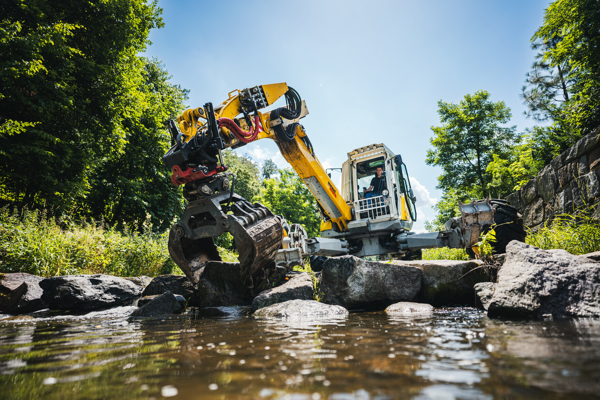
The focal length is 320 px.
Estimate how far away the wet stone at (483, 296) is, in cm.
337.1
